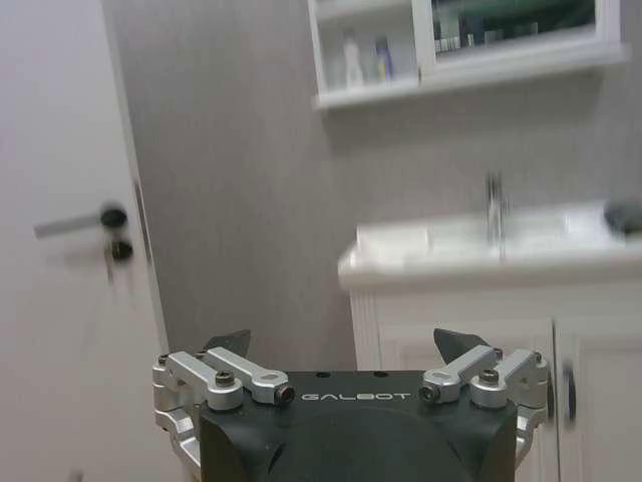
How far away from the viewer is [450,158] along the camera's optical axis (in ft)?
3.67

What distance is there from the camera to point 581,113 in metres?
1.02

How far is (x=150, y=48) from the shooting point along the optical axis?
4.018ft

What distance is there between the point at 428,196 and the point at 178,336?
1.02 meters

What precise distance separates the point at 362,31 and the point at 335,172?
399 millimetres

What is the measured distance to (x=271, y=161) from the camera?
1230 millimetres

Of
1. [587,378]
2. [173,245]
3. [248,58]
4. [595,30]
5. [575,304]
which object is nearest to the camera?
[587,378]

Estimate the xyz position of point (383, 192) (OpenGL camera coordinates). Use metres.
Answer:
(0.177, 0.170, -1.180)

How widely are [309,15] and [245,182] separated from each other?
515 millimetres

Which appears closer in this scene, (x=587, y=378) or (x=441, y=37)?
(x=587, y=378)

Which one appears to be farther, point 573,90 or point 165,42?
point 165,42

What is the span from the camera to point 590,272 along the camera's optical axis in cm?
57.5

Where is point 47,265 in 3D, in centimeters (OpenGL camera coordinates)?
(-45.5, -2.7, -63.4)

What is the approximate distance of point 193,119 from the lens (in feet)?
4.10

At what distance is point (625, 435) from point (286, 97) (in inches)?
43.69

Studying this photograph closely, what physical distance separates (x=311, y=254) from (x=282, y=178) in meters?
0.26

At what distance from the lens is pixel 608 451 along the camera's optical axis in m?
0.32

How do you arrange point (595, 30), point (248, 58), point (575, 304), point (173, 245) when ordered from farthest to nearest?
point (173, 245), point (248, 58), point (595, 30), point (575, 304)

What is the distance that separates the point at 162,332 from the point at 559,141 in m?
1.08

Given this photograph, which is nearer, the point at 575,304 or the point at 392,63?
the point at 575,304

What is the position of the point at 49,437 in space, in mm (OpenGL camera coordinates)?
(-412, -281, -579)

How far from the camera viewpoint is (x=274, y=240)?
1.29 meters

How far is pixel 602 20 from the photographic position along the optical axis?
3.013 feet
